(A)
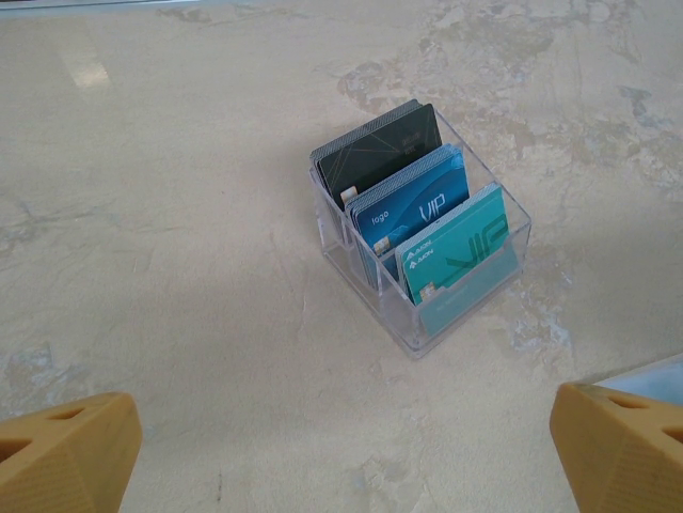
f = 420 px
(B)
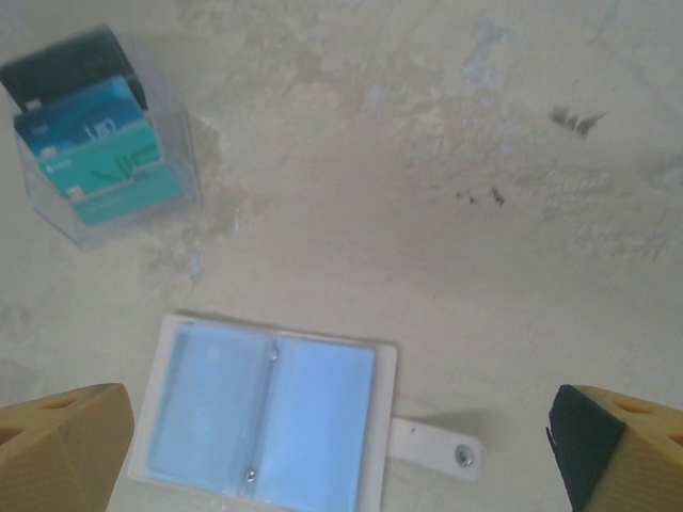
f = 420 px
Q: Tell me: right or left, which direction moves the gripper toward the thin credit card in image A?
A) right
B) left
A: A
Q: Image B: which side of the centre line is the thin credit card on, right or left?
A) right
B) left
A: B
